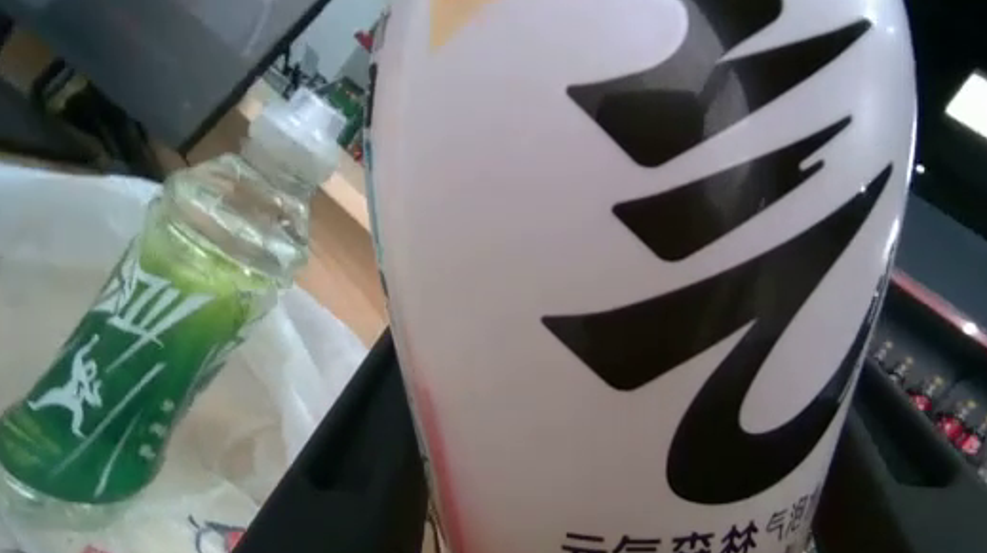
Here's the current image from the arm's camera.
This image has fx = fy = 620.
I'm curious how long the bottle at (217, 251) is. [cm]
23 cm
